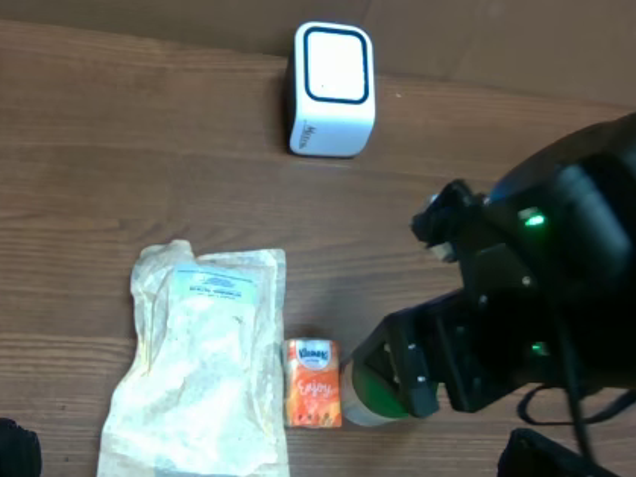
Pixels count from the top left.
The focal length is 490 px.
Query: How far would my fingertips travel in a straight line to get to the pale pouch at (193, 438)?
Result: 328 mm
